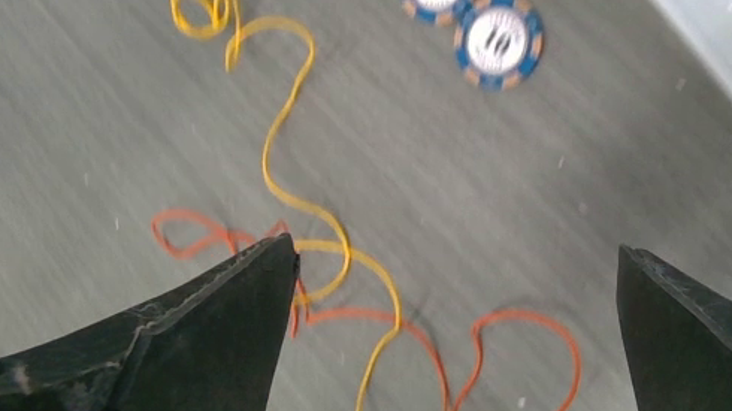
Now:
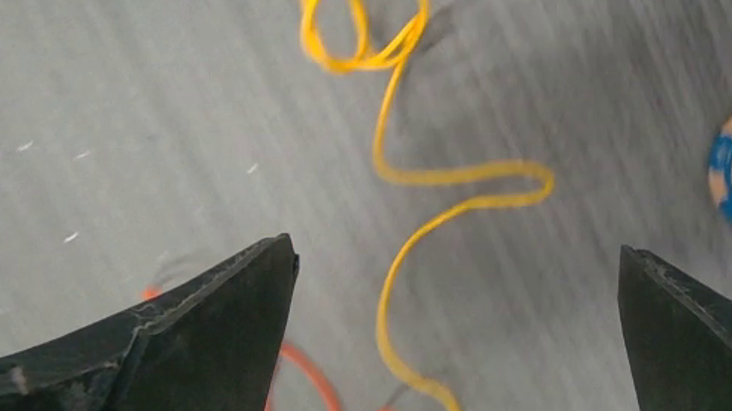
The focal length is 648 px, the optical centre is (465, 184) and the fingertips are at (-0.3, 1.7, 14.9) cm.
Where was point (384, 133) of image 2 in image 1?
[244, 67]
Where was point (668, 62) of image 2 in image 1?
out of view
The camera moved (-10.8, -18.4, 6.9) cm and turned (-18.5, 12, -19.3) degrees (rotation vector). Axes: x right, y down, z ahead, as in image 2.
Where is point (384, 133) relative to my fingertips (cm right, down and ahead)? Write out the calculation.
In image 1: (244, 67)
Lens distortion: small
Corrected for the turn = (244, 67) rotated by (18.5, -12, 19.3) degrees = (139, -310)
Shift in y = -310 − 133 = -443 px
Pixels from centre = -310 − 184 = -494 px
Depth = (focal length × move down − pixels from centre × move ahead) ÷ shift = (648 × (-18.4) − (-494) × 6.9) ÷ (-443) = (-11923.2 − (-3408.6)) ÷ (-443) = -8514.6 ÷ (-443) = 19.2 cm
Right of the camera = (x − centre x) × depth ÷ focal length = (384 − 465) × 19.2 ÷ 648 = -2.4 cm
Down from the camera = (y − centre y) × depth ÷ focal length = (133 − 184) × 19.2 ÷ 648 = -1.5 cm
Offset = (right, down, depth) − fingertips = (-2.4, -1.5, 19.2) − (-0.3, 1.7, 14.9) = (-2.1, -3.2, 4.3) cm
Is that point where the fingertips would close? no
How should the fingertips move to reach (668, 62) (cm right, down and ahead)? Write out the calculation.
In image 1: out of view, so can't triangulate
Estimated depth ≈ 17.4 cm
Right of the camera = (x − centre x) × depth ÷ focal length = (668 − 465) × 17.4 ÷ 648 = 5.5 cm
Down from the camera = (y − centre y) × depth ÷ focal length = (62 − 184) × 17.4 ÷ 648 = -3.3 cm
Offset = (right, down, depth) − fingertips = (5.5, -3.3, 17.4) − (-0.3, 1.7, 14.9) = (5.8, -5.0, 2.5) cm
Is that point where the fingertips would close? no
